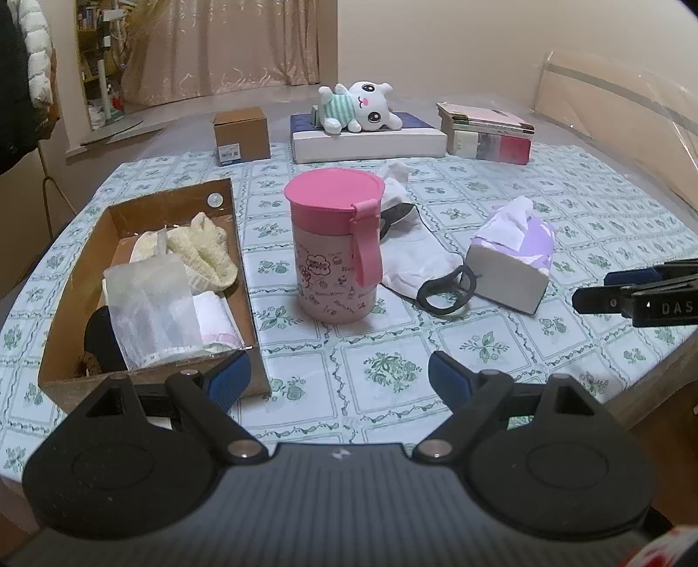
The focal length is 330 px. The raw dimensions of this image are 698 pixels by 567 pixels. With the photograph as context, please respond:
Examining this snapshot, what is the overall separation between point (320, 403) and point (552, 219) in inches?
20.66

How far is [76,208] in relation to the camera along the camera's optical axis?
1.368m

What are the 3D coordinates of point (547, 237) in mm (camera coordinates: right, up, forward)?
(250, 45, 335)

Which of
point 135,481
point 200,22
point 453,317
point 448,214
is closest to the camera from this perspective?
point 135,481

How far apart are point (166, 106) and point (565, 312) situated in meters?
2.309

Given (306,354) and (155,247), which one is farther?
(155,247)

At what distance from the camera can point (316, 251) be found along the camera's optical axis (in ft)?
0.932

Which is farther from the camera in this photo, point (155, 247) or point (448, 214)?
point (448, 214)

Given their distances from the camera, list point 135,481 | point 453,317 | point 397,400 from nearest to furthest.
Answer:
point 135,481
point 397,400
point 453,317

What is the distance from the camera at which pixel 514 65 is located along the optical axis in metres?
1.364

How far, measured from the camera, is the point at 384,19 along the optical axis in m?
1.168

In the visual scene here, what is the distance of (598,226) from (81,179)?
211.7cm

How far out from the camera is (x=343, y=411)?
0.834ft

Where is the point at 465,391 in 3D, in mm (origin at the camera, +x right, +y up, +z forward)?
(42, -39, 98)

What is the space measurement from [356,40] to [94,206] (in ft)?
4.307

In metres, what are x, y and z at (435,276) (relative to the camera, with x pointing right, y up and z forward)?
(0.110, -0.001, 0.366)

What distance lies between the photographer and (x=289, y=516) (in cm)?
4.2

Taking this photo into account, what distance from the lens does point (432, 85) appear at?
1.414 metres

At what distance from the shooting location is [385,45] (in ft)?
4.109

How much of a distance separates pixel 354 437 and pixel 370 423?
0.059ft

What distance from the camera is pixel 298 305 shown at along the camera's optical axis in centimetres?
35.0

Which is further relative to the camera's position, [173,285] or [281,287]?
[281,287]

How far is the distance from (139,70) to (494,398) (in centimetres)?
250.4
